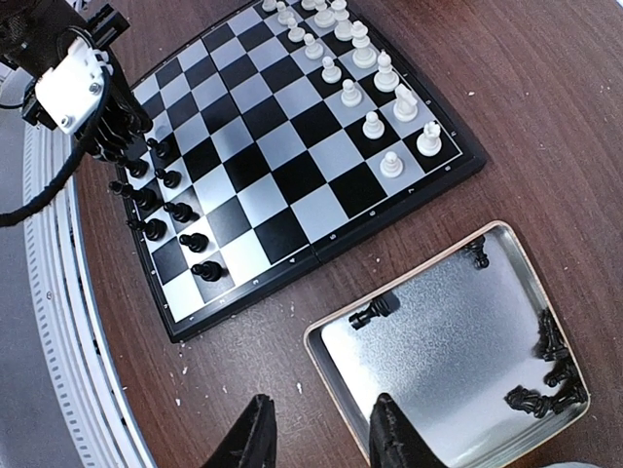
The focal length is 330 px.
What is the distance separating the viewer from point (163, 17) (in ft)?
1.147

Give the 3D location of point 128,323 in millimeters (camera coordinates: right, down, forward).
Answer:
(-181, 88, 276)

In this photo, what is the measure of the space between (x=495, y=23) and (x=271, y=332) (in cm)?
34.9

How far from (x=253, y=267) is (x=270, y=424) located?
158 millimetres

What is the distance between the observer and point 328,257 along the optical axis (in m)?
0.230

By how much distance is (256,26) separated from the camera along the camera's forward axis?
282 mm

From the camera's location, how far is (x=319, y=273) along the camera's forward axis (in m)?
0.243

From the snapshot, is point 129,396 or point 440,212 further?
point 129,396

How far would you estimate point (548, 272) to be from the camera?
20.4cm

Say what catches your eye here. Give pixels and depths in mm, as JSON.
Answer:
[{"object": "brown counter", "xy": [545, 88], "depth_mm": 226}, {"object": "metal tray", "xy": [438, 322], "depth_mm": 217}]

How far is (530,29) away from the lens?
237 mm

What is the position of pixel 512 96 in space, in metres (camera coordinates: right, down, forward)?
(0.167, -0.115, 0.232)

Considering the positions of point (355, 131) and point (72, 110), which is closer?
point (72, 110)

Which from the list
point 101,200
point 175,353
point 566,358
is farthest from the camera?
point 101,200

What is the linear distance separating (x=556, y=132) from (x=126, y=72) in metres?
0.478

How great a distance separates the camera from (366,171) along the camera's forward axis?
232mm

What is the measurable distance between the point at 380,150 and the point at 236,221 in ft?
0.393

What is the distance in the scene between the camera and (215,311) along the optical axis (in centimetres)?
23.9
